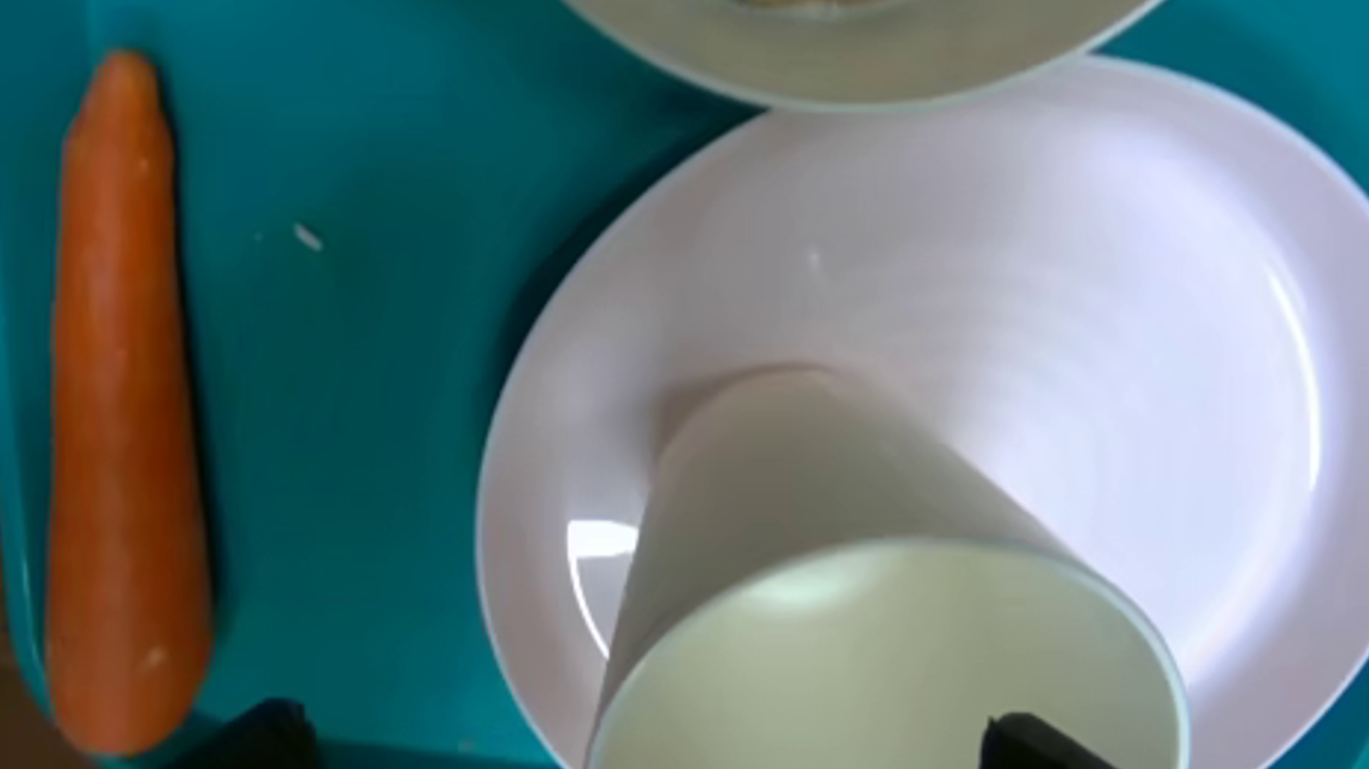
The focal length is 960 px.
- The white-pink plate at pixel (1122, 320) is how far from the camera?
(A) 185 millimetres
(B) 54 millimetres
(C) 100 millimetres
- (A) 185 millimetres
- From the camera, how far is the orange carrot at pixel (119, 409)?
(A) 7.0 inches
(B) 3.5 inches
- (A) 7.0 inches
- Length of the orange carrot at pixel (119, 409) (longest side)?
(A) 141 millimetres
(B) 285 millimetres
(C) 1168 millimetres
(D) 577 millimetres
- (A) 141 millimetres
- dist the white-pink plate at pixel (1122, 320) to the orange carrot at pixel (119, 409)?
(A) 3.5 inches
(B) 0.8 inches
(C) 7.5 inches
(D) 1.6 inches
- (C) 7.5 inches
